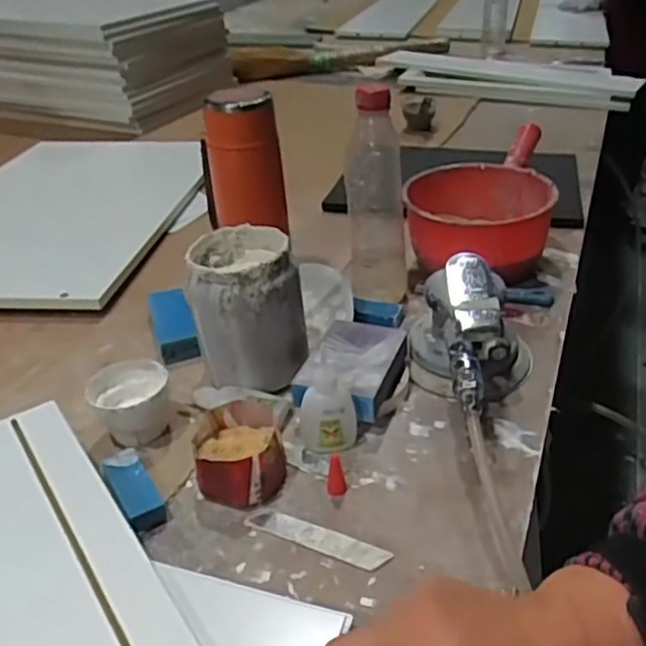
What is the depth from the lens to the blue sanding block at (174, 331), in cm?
65.2
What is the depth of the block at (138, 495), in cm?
47.9
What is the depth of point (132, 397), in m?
0.509
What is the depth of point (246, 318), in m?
0.533
